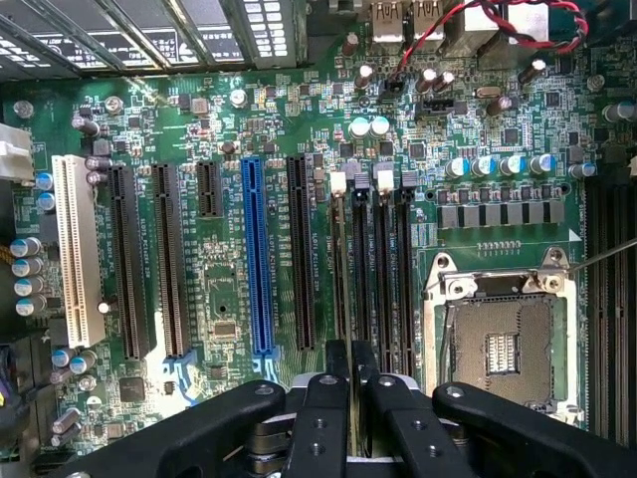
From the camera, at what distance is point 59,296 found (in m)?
0.187

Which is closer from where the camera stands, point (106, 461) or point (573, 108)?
point (106, 461)

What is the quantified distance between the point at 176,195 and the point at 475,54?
0.513 feet

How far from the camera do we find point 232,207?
188 mm

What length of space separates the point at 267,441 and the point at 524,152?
0.172 meters

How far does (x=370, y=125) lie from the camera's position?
0.181 m

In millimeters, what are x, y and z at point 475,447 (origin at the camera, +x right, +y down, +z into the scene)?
(40, 51, 98)

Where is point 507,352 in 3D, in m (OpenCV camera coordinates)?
(0.094, 0.054, 0.193)

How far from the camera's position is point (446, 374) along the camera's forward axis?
192 millimetres

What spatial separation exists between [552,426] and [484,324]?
0.108m

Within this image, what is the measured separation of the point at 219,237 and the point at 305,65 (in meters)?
0.091

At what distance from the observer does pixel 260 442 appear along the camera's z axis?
98mm

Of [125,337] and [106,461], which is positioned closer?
[106,461]

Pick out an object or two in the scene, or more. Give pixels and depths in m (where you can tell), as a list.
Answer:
- empty processor socket [502, 344]: 0.192 m
- ram [344, 268]
- motherboard [224, 289]: 0.190 m

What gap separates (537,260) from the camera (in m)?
0.192

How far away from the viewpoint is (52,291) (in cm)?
18.7

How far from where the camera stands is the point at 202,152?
0.186 m

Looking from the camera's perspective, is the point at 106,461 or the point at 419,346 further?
the point at 419,346
